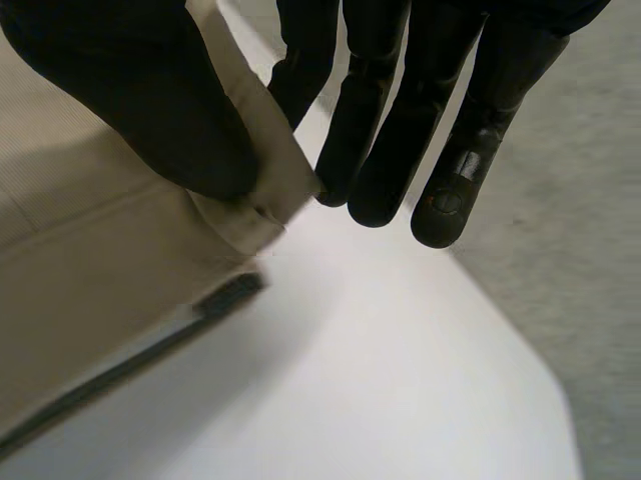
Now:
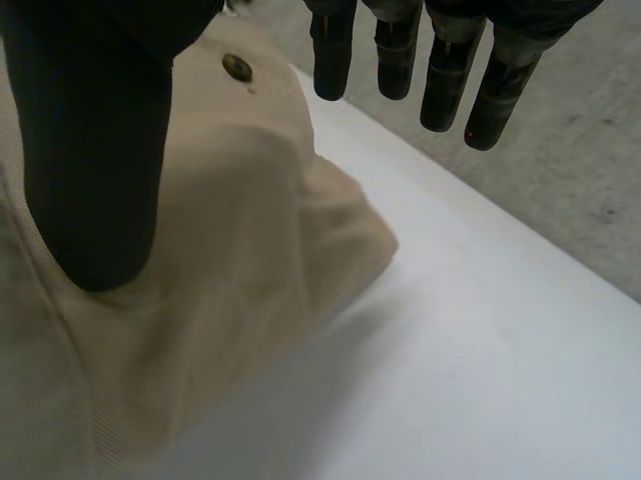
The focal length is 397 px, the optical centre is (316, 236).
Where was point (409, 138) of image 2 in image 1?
[260, 31]
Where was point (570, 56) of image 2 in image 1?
out of view
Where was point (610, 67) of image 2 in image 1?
out of view
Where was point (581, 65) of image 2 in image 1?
out of view
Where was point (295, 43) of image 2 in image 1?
out of view
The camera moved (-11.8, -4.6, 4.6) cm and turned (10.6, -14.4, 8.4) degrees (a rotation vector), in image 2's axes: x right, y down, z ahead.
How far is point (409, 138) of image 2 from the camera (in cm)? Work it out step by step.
Match in image 1: (260, 31)
Lens distortion: small
With the camera's turn undone = (260, 31) rotated by (-10.6, 14.4, -8.4) degrees = (339, 121)
Parallax in x = 339 - 409 = -70 px
Pixels from centre = 339 - 316 = 23 px
Depth = (focal length * move right - pixels from centre * move ahead) / parallax = (397 * (-11.8) - 23 * 4.6) / (-70) = (-4684.6 - 105.8) / (-70) = -4790.4 / (-70) = 68.4 cm
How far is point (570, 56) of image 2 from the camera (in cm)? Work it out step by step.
Match in image 1: out of view, so can't triangulate
Depth by eye ≈ 51.9 cm
